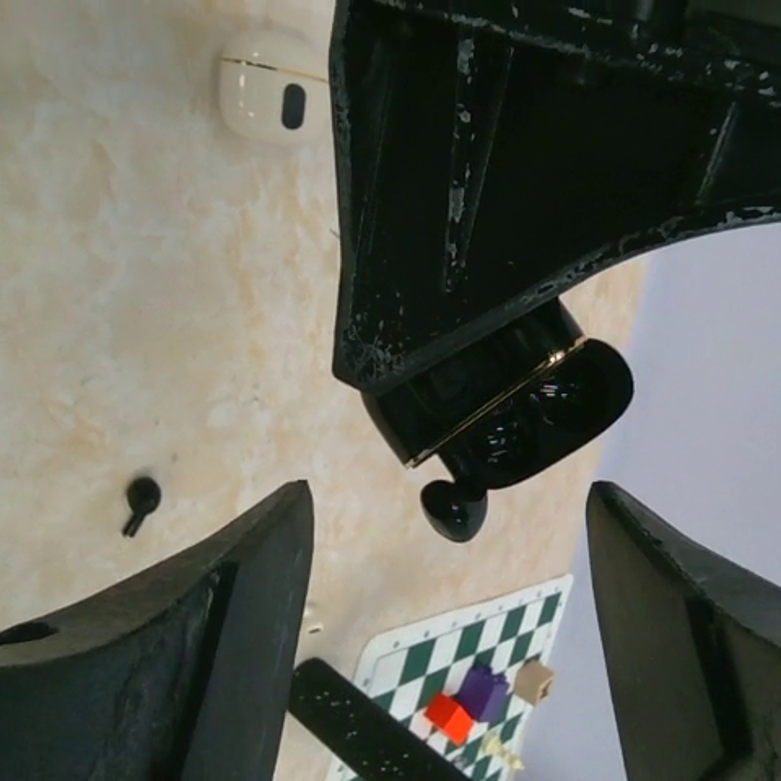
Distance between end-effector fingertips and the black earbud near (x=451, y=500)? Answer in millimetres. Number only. 14
